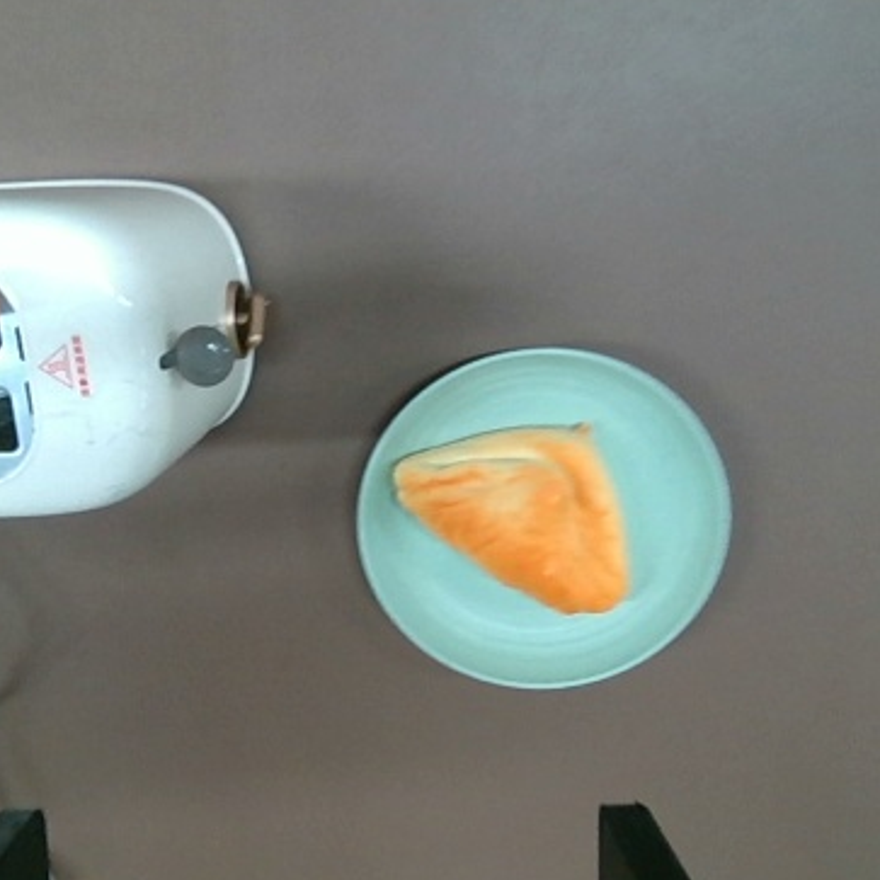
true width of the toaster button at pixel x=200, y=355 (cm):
2
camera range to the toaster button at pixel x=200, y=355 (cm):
37
